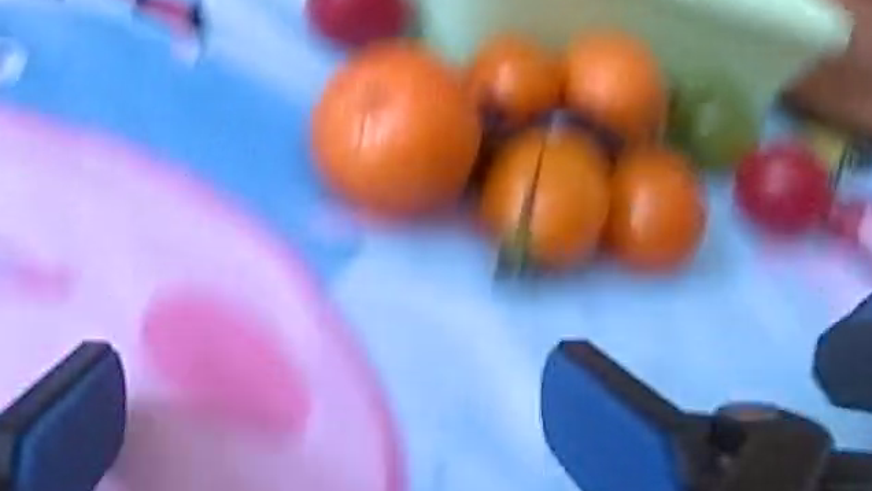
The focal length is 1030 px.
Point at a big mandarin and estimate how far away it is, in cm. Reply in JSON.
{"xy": [395, 137], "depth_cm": 22.4}
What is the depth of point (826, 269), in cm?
28.4
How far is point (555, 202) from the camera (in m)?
0.23
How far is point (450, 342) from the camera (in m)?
0.21
